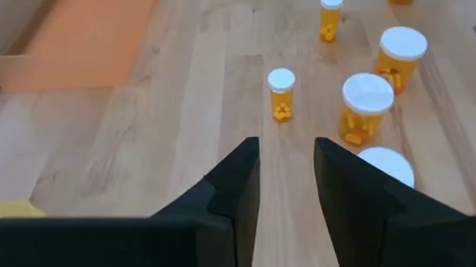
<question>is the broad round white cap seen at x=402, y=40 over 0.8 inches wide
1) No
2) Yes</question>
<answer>2) Yes</answer>
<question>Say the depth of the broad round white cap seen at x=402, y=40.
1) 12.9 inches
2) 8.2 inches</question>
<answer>1) 12.9 inches</answer>
